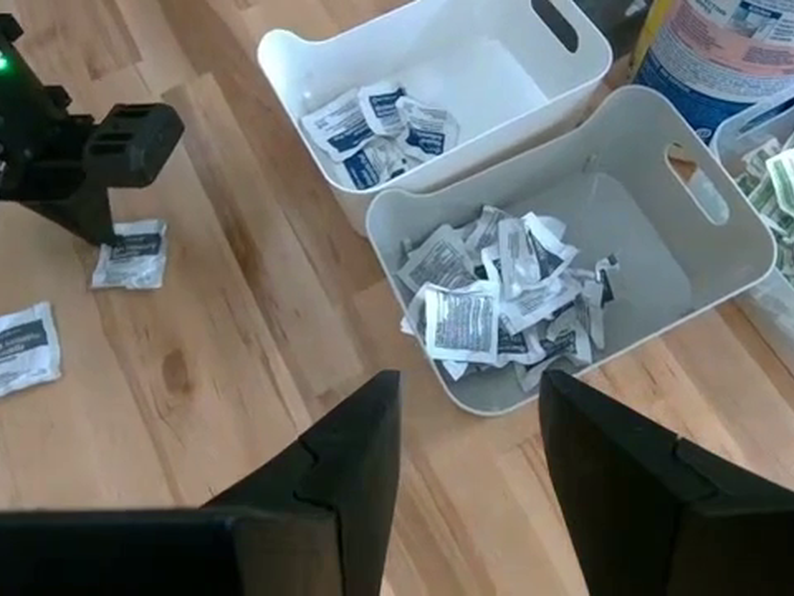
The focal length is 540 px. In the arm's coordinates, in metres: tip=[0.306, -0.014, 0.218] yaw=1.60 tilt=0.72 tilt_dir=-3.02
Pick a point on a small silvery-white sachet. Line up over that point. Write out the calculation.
Small silvery-white sachet: pixel (17, 345)
Spot straight below the gripper: (472, 462)
Gap right in the image ≈ -0.298 m
Gap up in the image ≈ 0.072 m
Image right, in the arm's axes = (cos(yaw), sin(yaw)) = (cos(1.60), sin(1.60)) = (-0.029, 1.000)
Image up, in the arm's axes = (-sin(yaw), cos(yaw)) = (-1.000, -0.029)
Move = gap right × image right + gap up × image up = -0.298 × (-0.029, 1.000) + 0.072 × (-1.000, -0.029) = (-0.063, -0.300) m
Target = tip + move = (0.306, -0.014) + (-0.063, -0.300) = (0.243, -0.314) m
Distance to move = √((-0.063)² + (-0.300)²) = 0.307 m
Already lined up (within 0.02 m)? 0.307 ≥ 0.02, so no
